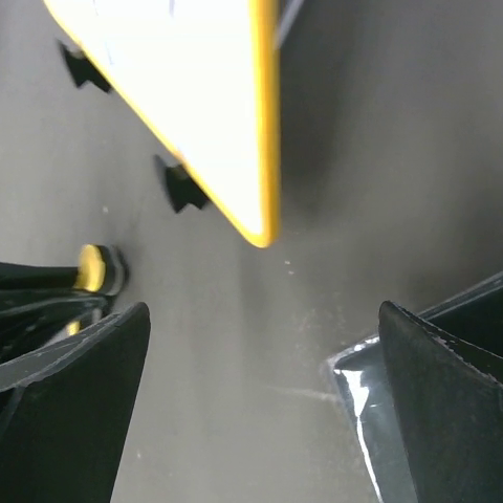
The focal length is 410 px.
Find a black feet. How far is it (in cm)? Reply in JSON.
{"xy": [182, 191], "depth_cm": 20.9}
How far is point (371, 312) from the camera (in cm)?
16.6
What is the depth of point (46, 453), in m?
0.08
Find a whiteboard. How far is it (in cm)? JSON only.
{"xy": [194, 63], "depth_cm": 13.4}
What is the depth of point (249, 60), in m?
0.10
